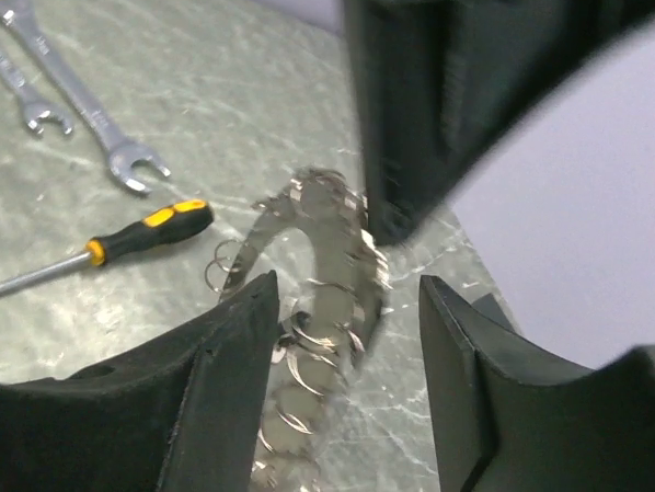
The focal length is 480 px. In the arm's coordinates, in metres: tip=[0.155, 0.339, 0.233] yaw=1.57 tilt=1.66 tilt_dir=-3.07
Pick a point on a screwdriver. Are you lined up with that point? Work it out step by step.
Screwdriver: at (180, 220)
Spot straight below the gripper: (332, 300)
Error right in the image: about -0.026 m
Error up in the image: about 0.173 m
Image right, in the arm's axes = (cos(yaw), sin(yaw)) = (cos(1.57), sin(1.57)) = (0.001, 1.000)
Image up, in the arm's axes = (-sin(yaw), cos(yaw)) = (-1.000, 0.001)
Move = error right * image right + error up * image up = -0.026 * (0.001, 1.000) + 0.173 * (-1.000, 0.001) = (-0.173, -0.026) m
Goal = tip + move = (0.155, 0.339) + (-0.173, -0.026) = (-0.018, 0.313) m
Distance to move = sqrt((-0.173)^2 + (-0.026)^2) = 0.175 m
Lined up (within 0.02 m)? 0.175 >= 0.02, so no
